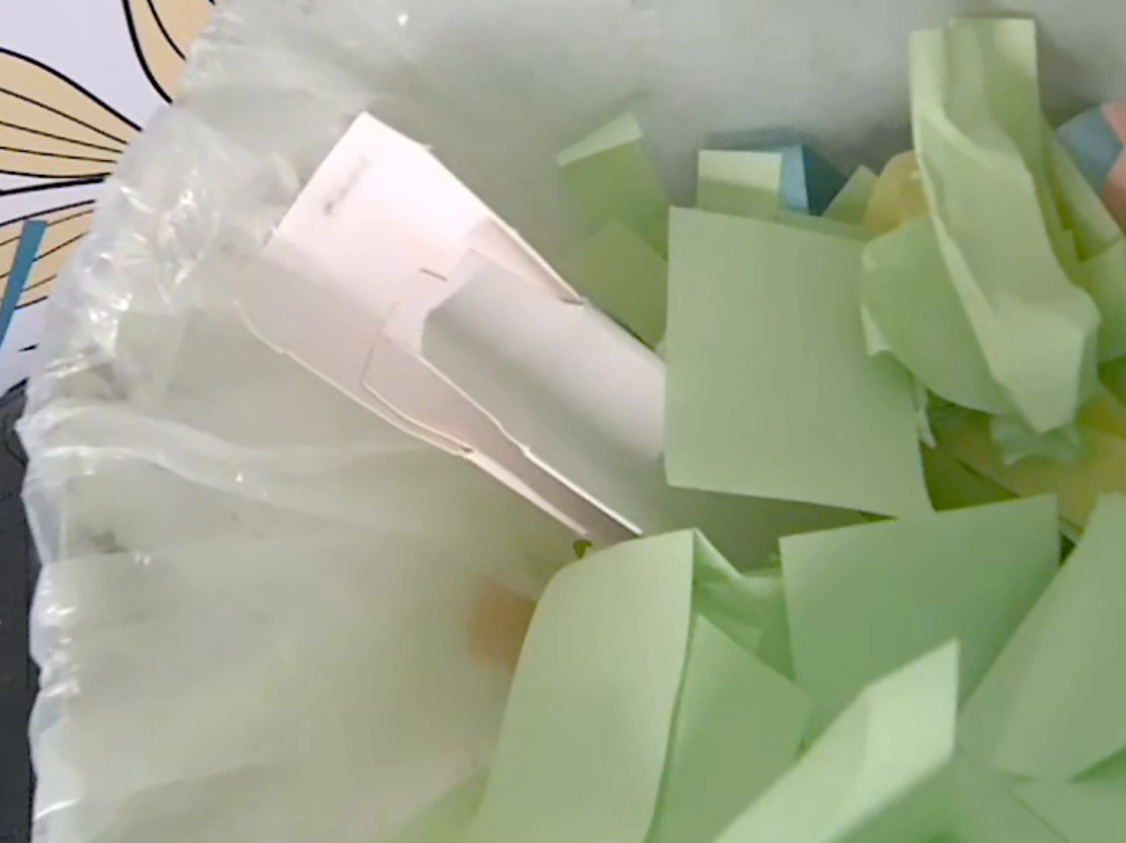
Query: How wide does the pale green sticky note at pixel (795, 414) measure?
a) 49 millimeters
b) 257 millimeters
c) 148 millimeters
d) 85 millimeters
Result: a
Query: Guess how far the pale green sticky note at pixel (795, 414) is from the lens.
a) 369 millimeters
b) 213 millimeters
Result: b
